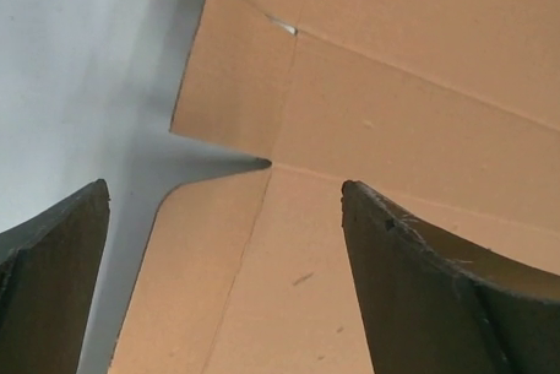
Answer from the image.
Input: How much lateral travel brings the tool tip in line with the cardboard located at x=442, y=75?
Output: 4.3 in right
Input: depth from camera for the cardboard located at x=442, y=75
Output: ~9.3 in
